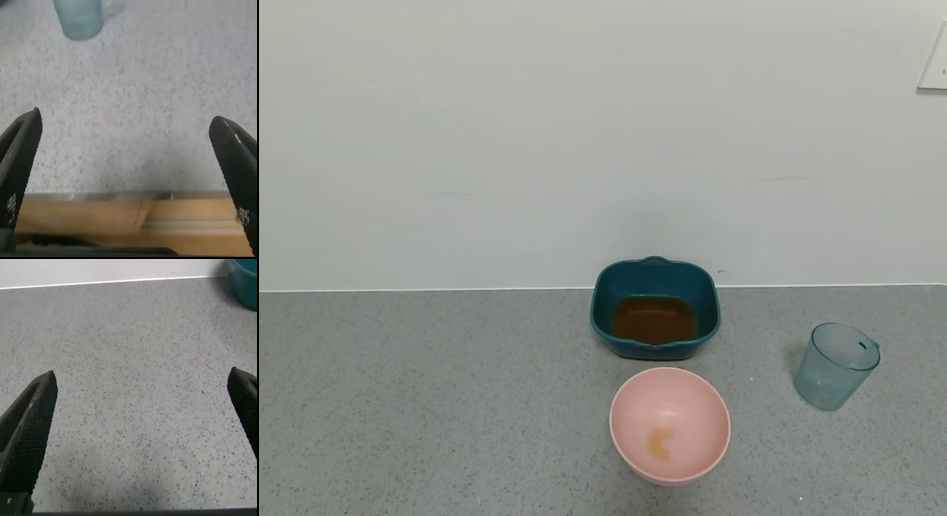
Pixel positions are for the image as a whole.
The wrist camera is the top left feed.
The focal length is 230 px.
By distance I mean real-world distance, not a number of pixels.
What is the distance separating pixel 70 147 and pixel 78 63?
151 mm

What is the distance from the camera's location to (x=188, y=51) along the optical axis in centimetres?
38.4

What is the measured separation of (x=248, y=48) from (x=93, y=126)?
0.914 ft

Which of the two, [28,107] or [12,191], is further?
[28,107]

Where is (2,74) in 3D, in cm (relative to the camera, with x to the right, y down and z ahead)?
(-20.5, -8.8, 35.8)

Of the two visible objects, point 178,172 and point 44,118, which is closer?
point 178,172

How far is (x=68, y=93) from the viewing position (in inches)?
13.33

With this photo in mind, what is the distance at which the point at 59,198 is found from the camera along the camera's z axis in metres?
0.260

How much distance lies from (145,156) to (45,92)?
179mm

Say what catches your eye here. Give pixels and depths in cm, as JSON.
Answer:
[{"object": "speckled grey counter", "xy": [165, 107], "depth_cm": 32.7}, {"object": "cup", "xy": [80, 17], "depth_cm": 36.2}]

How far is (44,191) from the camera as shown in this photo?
0.263m

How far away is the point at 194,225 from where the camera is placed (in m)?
0.256

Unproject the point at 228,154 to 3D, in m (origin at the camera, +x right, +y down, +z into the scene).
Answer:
(0.045, 0.012, 0.109)

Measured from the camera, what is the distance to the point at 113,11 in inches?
17.37

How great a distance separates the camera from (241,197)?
0.098 metres

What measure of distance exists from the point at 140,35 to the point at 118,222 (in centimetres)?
30.6

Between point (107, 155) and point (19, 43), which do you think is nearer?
point (107, 155)

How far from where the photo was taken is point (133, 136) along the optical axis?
303 millimetres
